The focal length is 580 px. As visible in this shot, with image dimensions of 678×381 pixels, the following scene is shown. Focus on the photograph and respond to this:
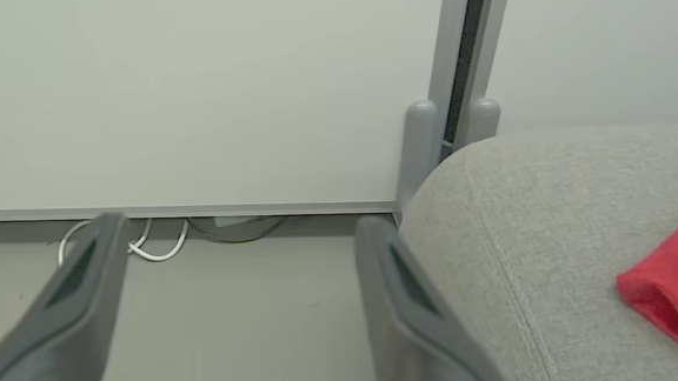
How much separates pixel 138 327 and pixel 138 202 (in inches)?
7.42

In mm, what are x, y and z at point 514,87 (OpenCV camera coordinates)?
(221, -132, 783)

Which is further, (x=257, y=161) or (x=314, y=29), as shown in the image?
(x=257, y=161)

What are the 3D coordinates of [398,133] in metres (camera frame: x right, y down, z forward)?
(0.077, -0.078, 0.805)

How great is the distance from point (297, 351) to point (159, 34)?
433 mm

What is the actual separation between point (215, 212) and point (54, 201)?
0.243m

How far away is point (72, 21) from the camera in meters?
0.662

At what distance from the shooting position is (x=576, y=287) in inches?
13.24

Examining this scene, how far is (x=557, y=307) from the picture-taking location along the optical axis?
32.8cm

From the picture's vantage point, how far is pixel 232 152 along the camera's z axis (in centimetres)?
79.3

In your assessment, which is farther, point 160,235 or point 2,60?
point 160,235

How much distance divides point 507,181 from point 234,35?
405 mm

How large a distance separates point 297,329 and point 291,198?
0.196 meters

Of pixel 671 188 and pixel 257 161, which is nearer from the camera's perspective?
pixel 671 188

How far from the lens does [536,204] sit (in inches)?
15.94

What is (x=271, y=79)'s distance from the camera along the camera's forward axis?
29.03 inches

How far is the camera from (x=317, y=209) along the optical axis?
864 mm

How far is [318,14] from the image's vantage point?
0.697m

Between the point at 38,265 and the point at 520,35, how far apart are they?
2.449 feet

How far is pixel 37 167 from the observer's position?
0.770m

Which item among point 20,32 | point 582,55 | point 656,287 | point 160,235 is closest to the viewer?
point 656,287

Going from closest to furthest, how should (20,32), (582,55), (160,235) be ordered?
(20,32), (582,55), (160,235)

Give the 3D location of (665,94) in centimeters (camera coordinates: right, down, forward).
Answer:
(41.6, -12.3, 80.6)
